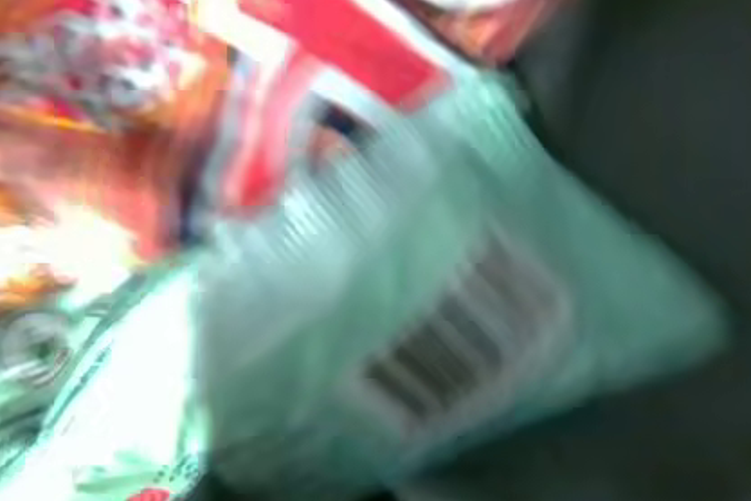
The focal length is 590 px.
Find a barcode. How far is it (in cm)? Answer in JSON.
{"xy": [467, 350], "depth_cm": 9.2}
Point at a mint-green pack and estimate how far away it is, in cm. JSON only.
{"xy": [438, 298], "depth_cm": 9.1}
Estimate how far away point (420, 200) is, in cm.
9.1
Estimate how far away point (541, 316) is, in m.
0.091
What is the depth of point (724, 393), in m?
0.089
